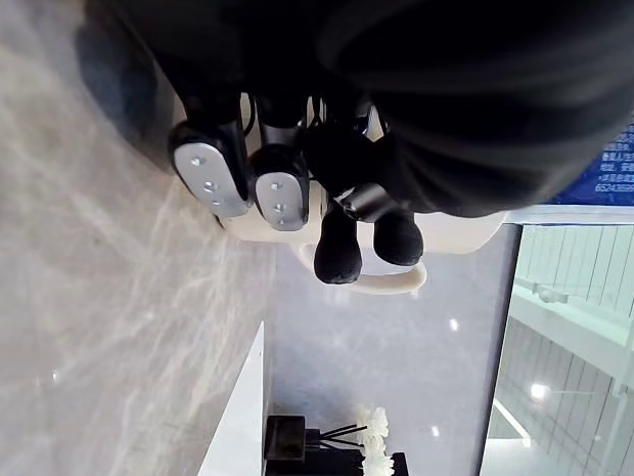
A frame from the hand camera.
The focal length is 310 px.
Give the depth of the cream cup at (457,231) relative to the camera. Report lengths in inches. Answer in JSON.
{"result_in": 6.2}
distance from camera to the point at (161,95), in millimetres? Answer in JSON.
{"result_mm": 97}
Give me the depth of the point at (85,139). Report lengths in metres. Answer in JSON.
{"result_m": 0.069}
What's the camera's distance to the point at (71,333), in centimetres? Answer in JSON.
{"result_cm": 6.8}
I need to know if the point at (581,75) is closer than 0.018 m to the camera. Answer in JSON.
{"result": false}
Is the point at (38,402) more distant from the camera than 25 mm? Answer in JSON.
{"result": true}
